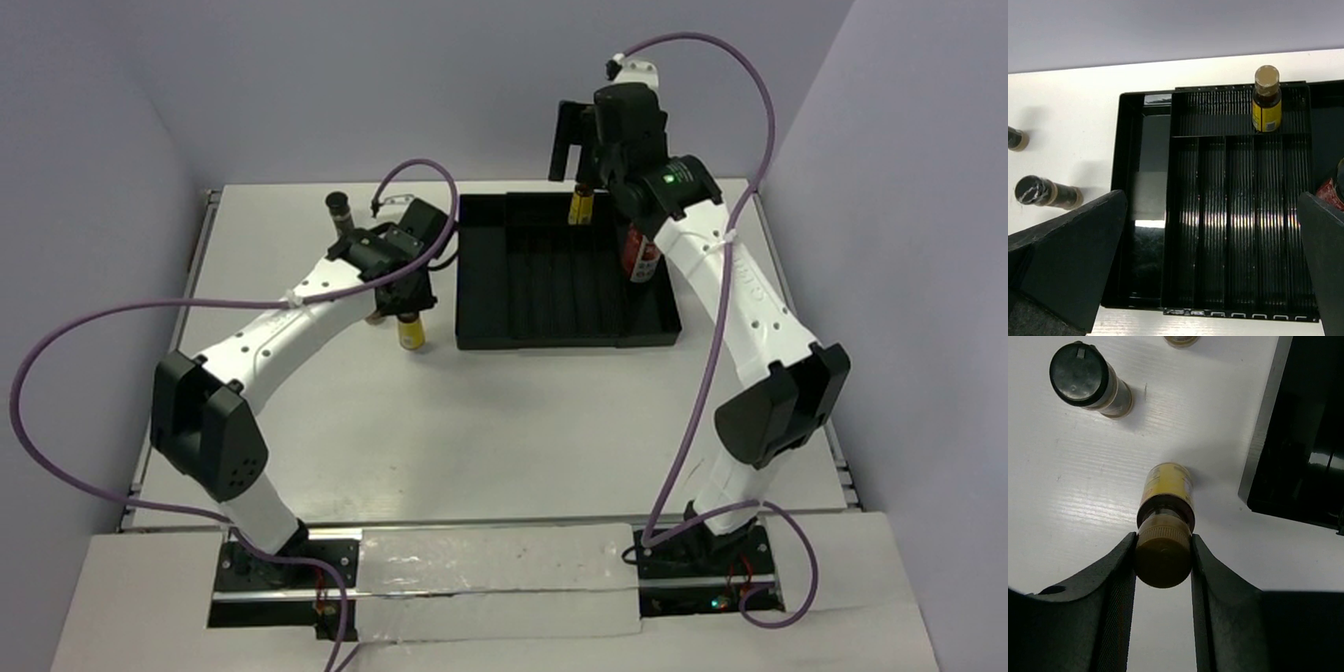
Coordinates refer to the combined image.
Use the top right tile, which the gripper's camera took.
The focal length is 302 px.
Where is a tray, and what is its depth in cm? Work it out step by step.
Position in the image: (1234, 216)
Edges: (1228, 317), (1247, 84)
Size in the image = √((1247 − 1228)² + (317 − 84)²) = 234 px
Physical size ≈ 33.0 cm
Distance from the camera = focal length × physical size / size in the image = 302 × 33.0 / 234 = 42.6 cm
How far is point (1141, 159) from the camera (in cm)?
50.6
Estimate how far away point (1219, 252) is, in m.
0.451
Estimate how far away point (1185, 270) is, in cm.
44.8
